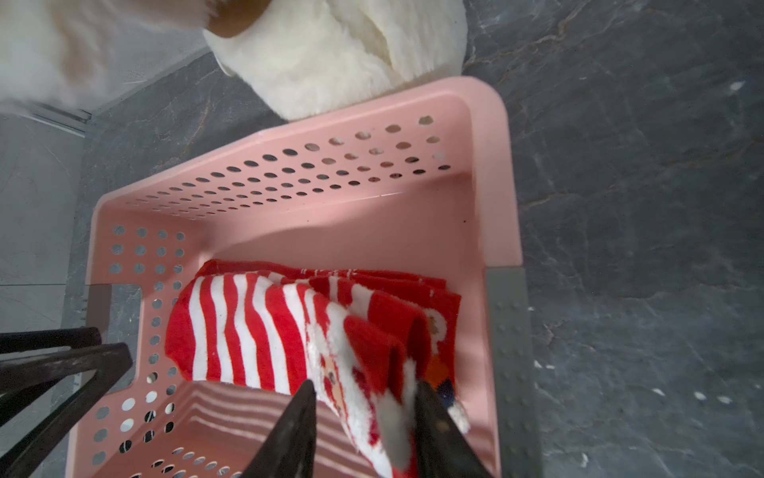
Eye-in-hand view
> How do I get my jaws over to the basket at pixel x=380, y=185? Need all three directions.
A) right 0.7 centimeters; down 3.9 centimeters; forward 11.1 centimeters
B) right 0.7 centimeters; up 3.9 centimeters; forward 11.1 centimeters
B) right 0.7 centimeters; up 3.9 centimeters; forward 11.1 centimeters
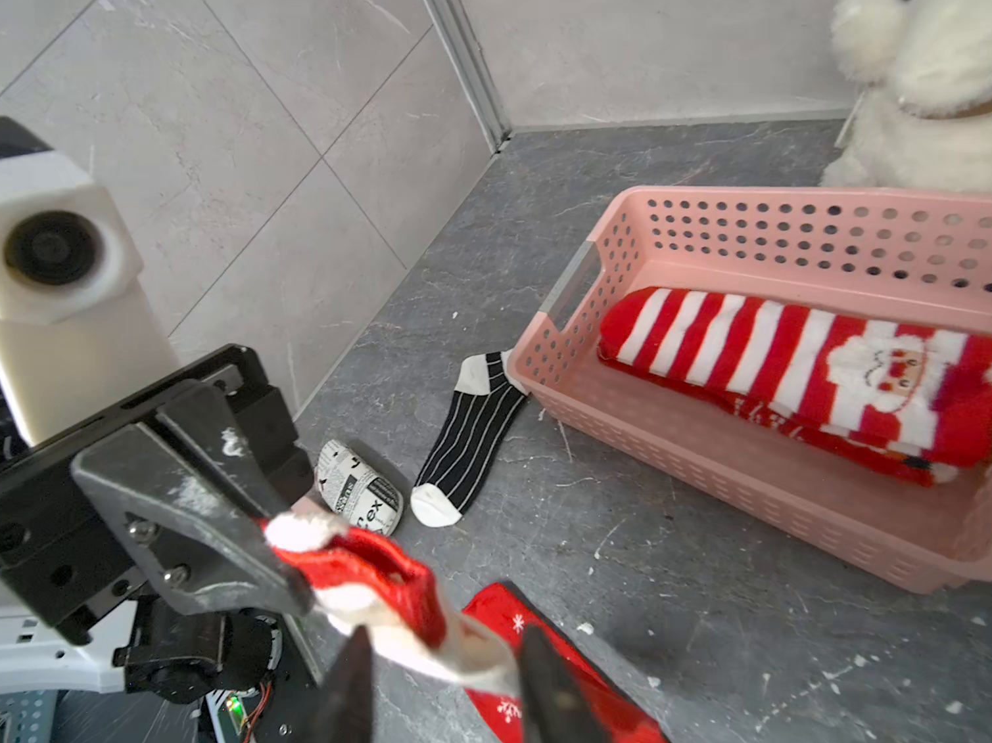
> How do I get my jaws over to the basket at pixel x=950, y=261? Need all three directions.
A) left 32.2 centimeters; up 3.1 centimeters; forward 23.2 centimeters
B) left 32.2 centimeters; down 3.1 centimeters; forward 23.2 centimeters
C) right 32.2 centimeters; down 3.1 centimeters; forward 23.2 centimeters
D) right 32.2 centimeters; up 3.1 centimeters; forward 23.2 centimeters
D) right 32.2 centimeters; up 3.1 centimeters; forward 23.2 centimeters
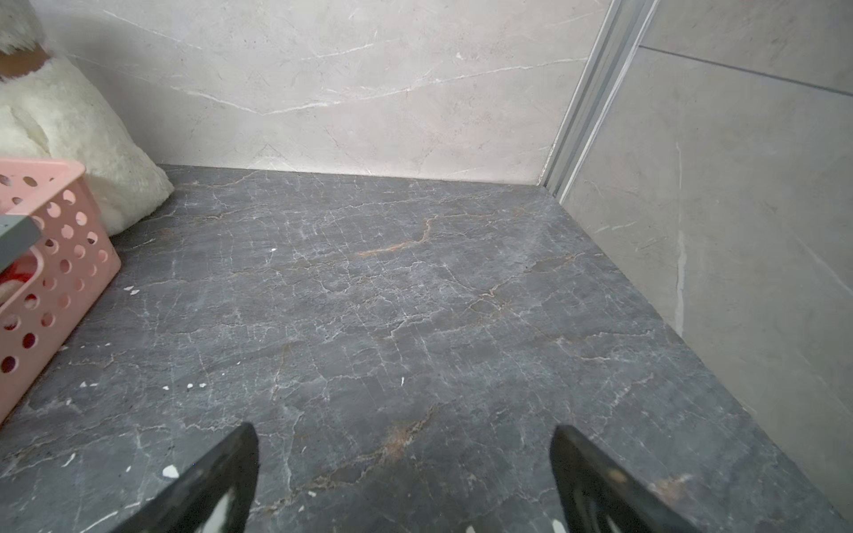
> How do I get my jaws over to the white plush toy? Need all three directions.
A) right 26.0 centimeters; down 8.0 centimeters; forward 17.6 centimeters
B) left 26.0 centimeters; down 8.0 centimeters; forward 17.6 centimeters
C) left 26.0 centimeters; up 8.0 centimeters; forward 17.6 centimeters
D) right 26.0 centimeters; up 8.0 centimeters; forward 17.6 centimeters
C) left 26.0 centimeters; up 8.0 centimeters; forward 17.6 centimeters
